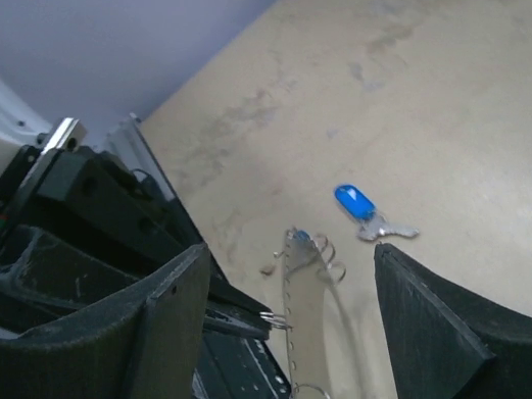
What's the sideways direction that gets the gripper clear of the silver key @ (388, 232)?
left
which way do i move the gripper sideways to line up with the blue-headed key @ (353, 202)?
right
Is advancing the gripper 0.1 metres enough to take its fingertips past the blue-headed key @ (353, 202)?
no
